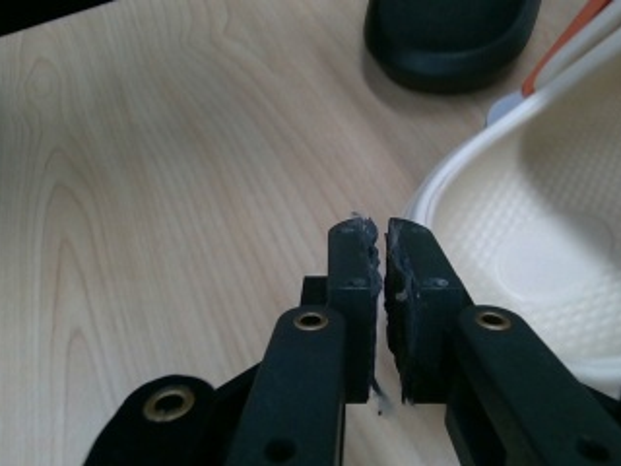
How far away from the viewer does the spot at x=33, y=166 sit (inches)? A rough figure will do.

9

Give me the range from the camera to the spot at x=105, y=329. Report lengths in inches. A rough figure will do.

7

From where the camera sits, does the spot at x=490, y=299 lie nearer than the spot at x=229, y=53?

yes

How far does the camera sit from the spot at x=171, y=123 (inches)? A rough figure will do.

10

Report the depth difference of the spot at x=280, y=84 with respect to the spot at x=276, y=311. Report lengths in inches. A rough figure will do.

3

